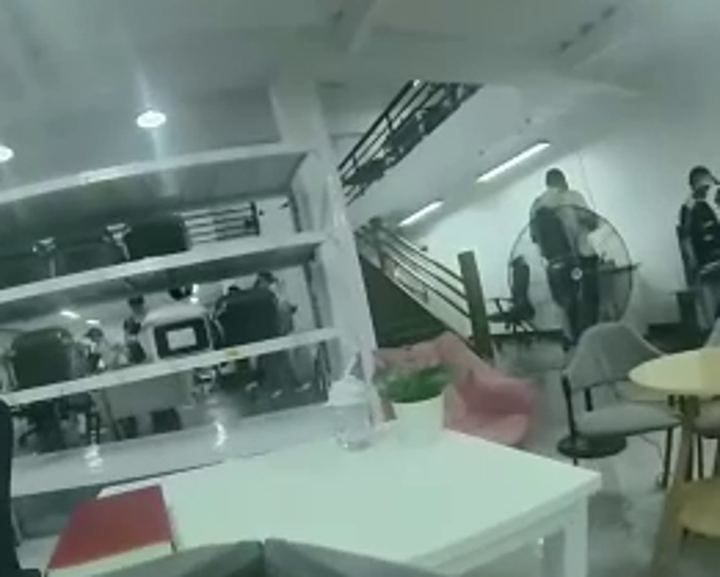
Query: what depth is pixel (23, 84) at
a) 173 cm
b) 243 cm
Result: a
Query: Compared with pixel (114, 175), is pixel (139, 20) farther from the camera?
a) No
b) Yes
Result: b
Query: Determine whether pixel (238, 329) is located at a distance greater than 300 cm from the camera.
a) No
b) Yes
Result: a
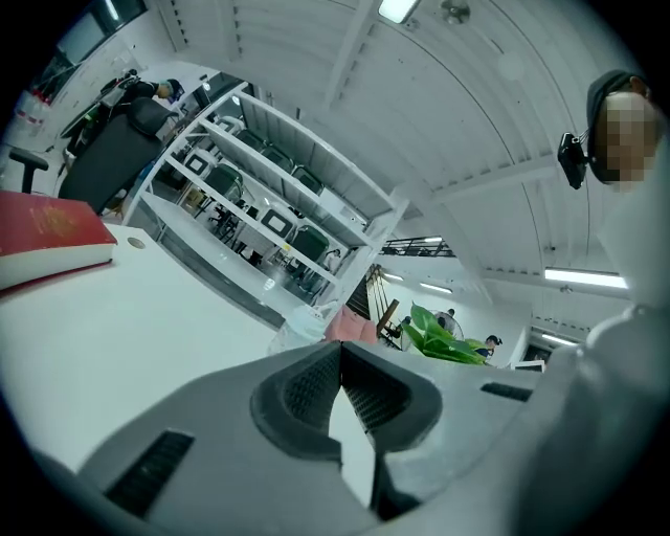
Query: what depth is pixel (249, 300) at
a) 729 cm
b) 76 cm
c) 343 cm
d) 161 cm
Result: d
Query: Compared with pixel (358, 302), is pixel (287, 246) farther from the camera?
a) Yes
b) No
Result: b
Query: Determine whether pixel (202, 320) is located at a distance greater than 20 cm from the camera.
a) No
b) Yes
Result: b
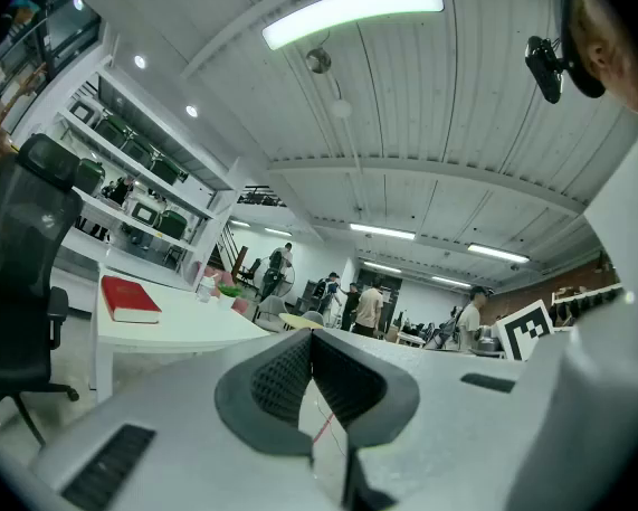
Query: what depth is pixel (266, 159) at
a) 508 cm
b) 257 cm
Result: b
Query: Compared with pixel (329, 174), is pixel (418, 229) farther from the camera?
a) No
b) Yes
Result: b
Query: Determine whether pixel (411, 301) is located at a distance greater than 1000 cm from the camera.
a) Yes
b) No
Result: b
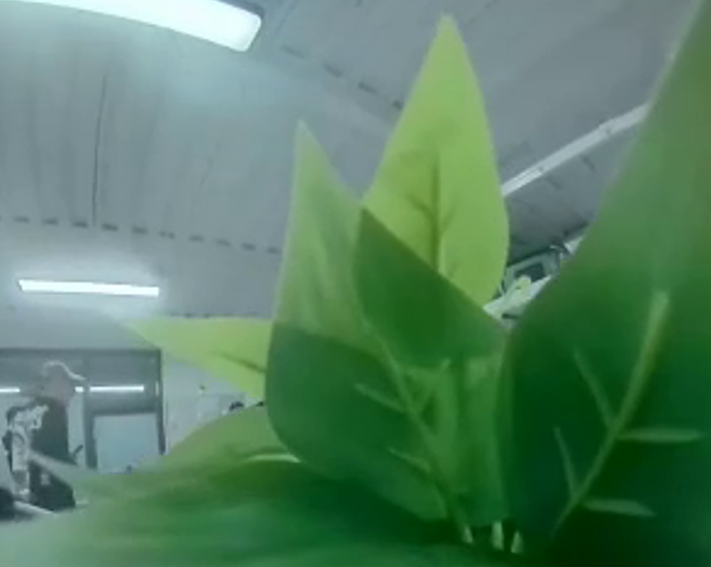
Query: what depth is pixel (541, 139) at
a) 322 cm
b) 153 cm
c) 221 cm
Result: c
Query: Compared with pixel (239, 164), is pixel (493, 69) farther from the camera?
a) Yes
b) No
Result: b
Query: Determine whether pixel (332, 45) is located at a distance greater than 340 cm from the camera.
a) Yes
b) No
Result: b
